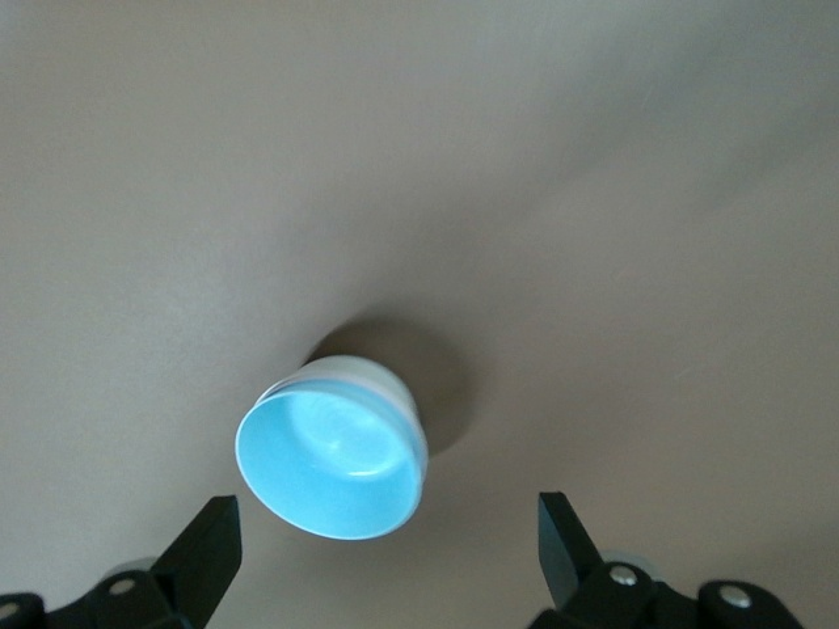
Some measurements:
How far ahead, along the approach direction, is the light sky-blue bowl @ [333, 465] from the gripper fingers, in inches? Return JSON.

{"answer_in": 6.6}

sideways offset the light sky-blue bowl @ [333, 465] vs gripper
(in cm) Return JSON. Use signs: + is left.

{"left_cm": 4.7}

